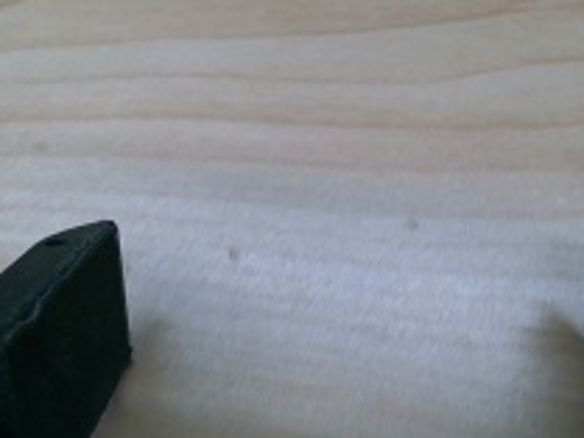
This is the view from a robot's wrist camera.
The surface at <252, 397> and the surface at <574, 163>: how much farther off is the second one in meters?
Answer: Roughly 0.021 m
The surface at <6, 308> and the surface at <155, 414>: how much farther off is the second one in meters?
Answer: Roughly 0.029 m
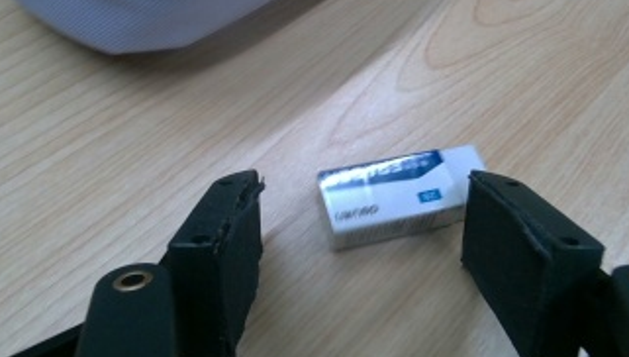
The small eraser at pixel <400, 197> and the surface at <32, 97>: how much farther off is the second one in meters?
Answer: Roughly 0.030 m
The surface at <569, 295> and the surface at <85, 255>: how much farther off is the second one in meters?
Answer: Roughly 0.044 m
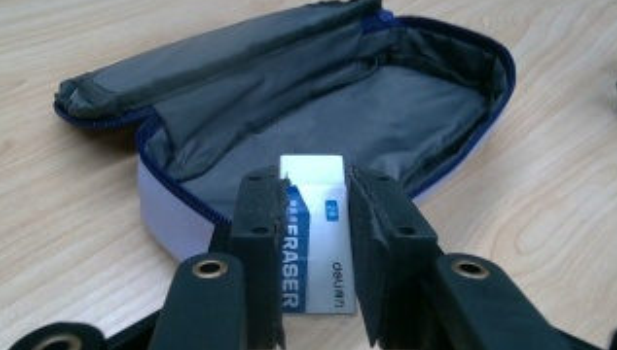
The white eraser at pixel <318, 232> and the surface at <290, 146>: how much farther off is the second one in meters?
Answer: Roughly 0.135 m
The surface at <57, 119> and the surface at <425, 26>: how much farther off is the second one in meters?
Answer: Roughly 0.041 m
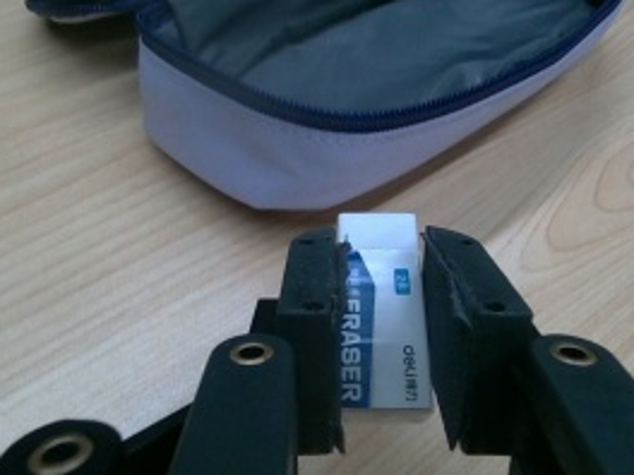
The white eraser at pixel <385, 315> and the surface at <198, 250>: how much farther off is the second one in meters?
Answer: Roughly 0.067 m
The surface at <354, 337> and the surface at <73, 63>: how much farther off is the second one in meters?
Answer: Roughly 0.132 m
